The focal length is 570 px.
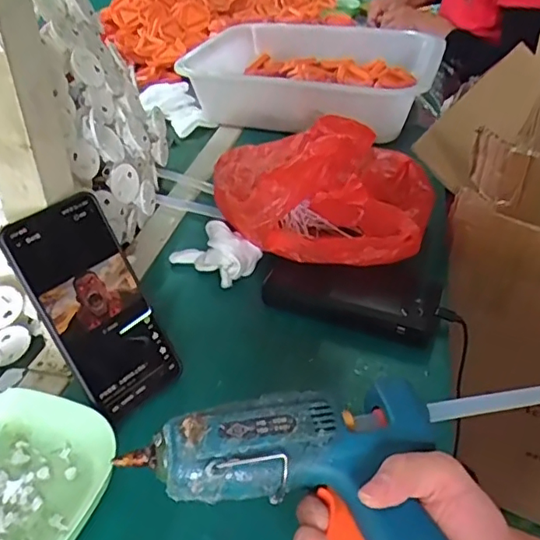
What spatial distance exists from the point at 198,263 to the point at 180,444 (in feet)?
1.009

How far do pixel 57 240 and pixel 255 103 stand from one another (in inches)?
21.24

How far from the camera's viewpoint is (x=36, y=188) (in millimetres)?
410

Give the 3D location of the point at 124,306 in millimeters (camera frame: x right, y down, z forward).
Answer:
(-113, 29, 440)

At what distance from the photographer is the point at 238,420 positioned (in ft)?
1.016

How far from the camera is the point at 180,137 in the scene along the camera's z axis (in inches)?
35.55

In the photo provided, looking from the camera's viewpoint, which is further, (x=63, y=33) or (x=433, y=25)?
(x=433, y=25)

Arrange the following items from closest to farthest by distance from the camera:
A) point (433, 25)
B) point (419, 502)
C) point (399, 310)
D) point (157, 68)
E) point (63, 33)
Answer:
1. point (419, 502)
2. point (399, 310)
3. point (63, 33)
4. point (157, 68)
5. point (433, 25)

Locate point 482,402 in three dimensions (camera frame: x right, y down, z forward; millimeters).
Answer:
(134, 84, 360)

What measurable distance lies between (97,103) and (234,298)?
242 mm

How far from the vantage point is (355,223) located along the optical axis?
60.6 cm

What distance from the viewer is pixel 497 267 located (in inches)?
22.56

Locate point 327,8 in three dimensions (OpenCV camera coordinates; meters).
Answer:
(0.168, -0.759, 1.655)

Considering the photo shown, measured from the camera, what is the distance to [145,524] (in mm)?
358

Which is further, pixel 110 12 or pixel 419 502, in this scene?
pixel 110 12

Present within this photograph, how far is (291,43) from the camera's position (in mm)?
1088

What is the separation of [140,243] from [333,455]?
0.407 m

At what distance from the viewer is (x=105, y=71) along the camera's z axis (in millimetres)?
586

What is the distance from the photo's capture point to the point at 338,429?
12.52 inches

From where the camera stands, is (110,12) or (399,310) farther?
(110,12)

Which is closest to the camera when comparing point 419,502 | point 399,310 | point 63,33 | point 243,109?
point 419,502

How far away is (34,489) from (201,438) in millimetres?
162

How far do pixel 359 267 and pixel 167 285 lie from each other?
0.672 feet
